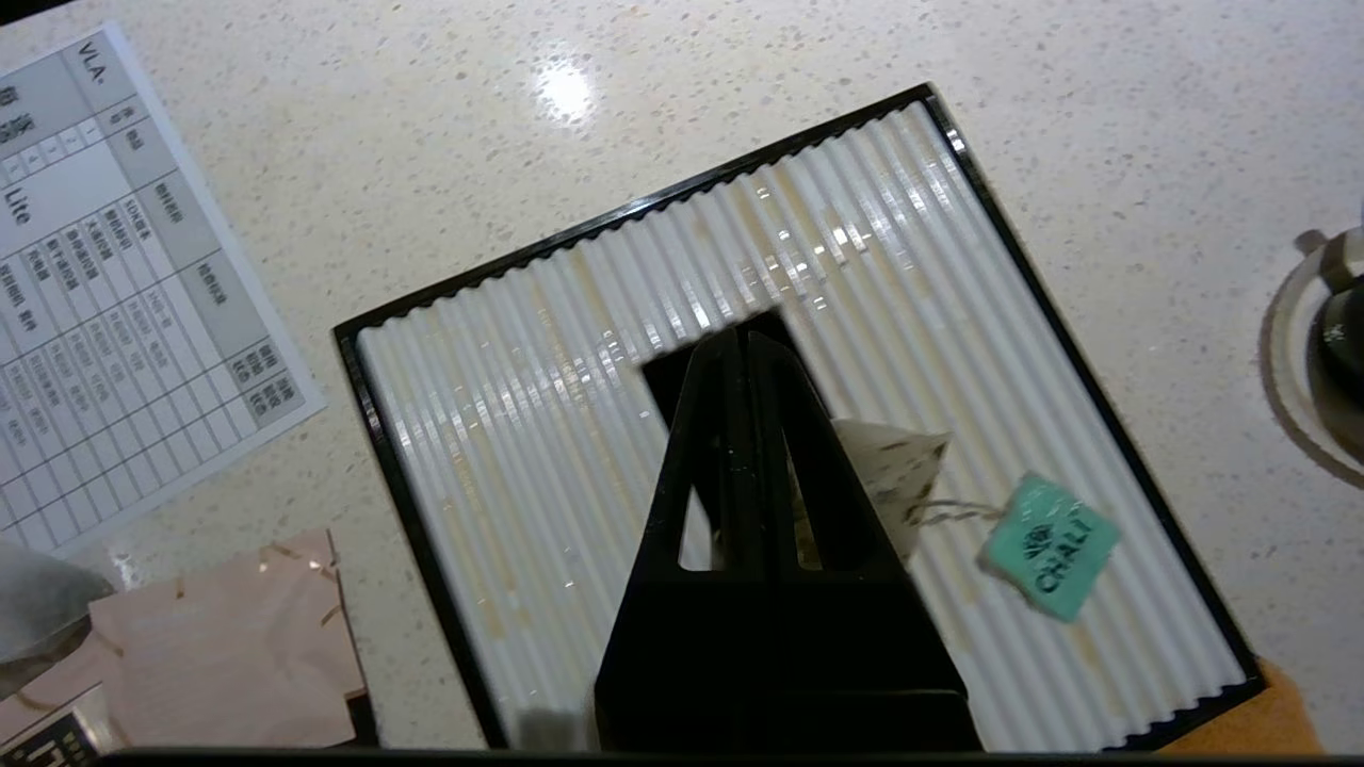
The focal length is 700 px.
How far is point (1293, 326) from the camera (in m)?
0.29
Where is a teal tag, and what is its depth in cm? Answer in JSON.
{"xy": [1053, 539], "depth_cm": 12.5}
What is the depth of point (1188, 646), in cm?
12.3
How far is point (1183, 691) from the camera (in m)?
0.12
